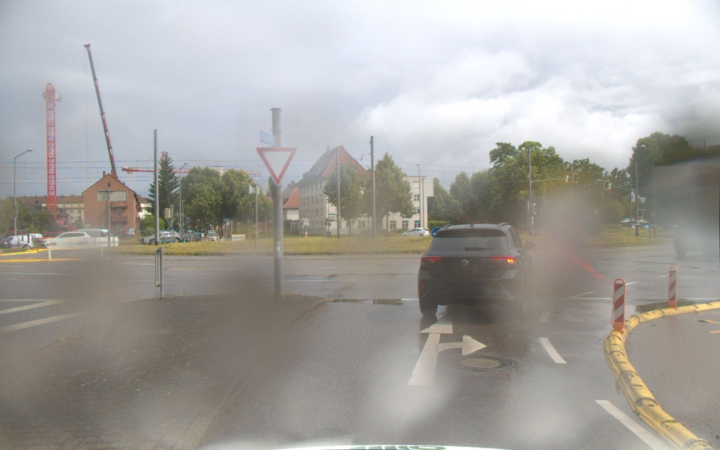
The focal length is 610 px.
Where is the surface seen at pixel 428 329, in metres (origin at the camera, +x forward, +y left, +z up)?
(9.46, -0.98, -1.62)

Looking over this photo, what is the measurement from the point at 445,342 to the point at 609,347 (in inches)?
88.6

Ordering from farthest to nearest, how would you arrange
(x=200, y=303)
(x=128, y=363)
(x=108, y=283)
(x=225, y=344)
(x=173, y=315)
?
(x=108, y=283) → (x=200, y=303) → (x=173, y=315) → (x=225, y=344) → (x=128, y=363)

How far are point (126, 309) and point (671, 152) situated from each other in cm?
961

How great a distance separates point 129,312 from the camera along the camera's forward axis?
1042cm

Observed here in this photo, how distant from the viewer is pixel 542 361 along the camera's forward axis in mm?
9094

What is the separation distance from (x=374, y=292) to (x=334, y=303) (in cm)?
241

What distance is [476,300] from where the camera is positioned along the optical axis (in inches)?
372

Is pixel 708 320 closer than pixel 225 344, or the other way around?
pixel 225 344

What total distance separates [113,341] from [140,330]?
2.52ft

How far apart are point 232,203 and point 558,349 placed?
6856 mm

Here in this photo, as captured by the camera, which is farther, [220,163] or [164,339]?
[220,163]

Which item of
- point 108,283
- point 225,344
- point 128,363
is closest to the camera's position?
point 128,363

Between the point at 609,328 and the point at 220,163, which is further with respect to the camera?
the point at 220,163

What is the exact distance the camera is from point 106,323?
30.5 feet

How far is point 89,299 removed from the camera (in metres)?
14.1

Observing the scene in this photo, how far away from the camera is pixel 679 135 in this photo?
9.67 m

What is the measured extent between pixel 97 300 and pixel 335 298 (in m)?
5.66

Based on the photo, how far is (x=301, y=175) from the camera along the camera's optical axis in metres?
12.1

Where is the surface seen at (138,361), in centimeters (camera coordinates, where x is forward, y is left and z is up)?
(658, 247, -145)

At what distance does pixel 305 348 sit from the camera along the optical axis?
25.5 feet

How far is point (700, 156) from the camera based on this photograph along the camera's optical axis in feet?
31.3

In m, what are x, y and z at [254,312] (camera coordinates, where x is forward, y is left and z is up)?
(10.04, 1.86, -1.43)
